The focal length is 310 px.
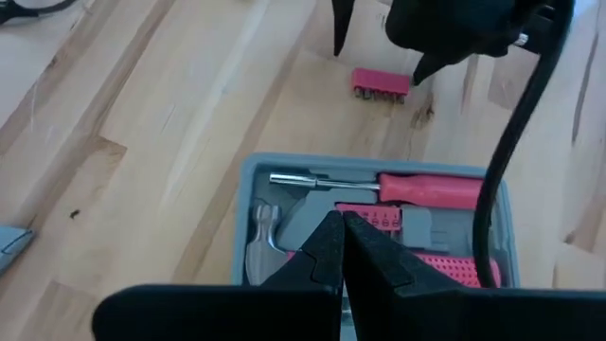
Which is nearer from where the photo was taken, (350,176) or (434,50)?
(434,50)

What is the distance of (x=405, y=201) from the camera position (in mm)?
232

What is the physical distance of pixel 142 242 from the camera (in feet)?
0.719

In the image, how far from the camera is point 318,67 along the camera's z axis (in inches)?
10.59

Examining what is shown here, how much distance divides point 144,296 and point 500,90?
1.103ft

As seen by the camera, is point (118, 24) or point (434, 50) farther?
point (118, 24)

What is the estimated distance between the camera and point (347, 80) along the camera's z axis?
0.270 metres

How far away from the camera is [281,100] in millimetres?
258

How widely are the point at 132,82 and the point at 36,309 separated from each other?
17.4 centimetres

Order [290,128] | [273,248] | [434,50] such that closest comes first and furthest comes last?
[434,50] < [273,248] < [290,128]

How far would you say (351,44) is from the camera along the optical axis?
0.915 ft

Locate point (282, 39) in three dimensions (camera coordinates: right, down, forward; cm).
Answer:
(-2.0, -11.9, 27.2)

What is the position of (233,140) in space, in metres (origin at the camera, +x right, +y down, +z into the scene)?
(-0.057, -0.026, 0.245)

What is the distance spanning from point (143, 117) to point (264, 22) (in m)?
0.134

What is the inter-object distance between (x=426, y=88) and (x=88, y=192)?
0.289 meters

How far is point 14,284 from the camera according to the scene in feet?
0.667

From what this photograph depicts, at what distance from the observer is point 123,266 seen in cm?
21.4

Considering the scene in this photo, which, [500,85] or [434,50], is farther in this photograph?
[500,85]

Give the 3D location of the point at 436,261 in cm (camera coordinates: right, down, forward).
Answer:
(9.1, 6.2, 21.3)

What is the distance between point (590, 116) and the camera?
0.961ft

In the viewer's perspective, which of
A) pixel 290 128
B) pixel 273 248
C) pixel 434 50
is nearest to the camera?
pixel 434 50

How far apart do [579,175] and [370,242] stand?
304mm

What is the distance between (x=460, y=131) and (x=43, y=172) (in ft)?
1.100
